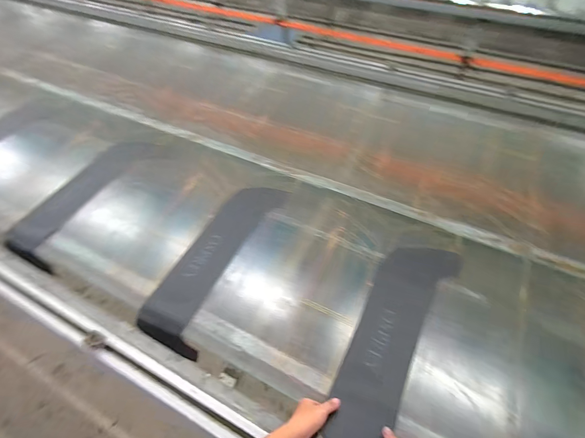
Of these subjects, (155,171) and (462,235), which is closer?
(462,235)

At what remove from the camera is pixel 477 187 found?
3.195 feet

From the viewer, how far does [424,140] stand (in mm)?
1154

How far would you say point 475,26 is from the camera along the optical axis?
1758 millimetres

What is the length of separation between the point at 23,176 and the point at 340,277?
1.21 metres

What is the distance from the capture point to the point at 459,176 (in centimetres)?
100.8

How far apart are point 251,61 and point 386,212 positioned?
3.137ft

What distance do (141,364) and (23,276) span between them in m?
0.45

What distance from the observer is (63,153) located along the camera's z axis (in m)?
1.20

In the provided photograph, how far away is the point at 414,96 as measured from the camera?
131.7 centimetres

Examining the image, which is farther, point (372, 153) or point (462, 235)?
point (372, 153)

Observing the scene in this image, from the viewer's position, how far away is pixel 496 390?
2.162 ft

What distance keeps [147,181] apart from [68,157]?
42.4cm

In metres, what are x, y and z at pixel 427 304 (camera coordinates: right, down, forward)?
(0.329, 0.209, 0.759)

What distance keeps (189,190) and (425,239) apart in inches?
28.77

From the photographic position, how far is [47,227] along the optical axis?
937 mm

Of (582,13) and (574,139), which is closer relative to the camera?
(574,139)

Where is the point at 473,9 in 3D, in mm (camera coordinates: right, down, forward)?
(991, -1149, 1706)

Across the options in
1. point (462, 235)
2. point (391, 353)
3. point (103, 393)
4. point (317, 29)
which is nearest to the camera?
point (391, 353)

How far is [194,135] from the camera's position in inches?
46.80

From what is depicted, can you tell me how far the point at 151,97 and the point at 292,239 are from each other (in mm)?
938

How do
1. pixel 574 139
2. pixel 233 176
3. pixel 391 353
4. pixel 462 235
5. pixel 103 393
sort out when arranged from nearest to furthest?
pixel 391 353, pixel 462 235, pixel 233 176, pixel 574 139, pixel 103 393

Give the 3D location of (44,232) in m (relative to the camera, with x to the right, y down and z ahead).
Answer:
(-0.741, 0.041, 0.931)
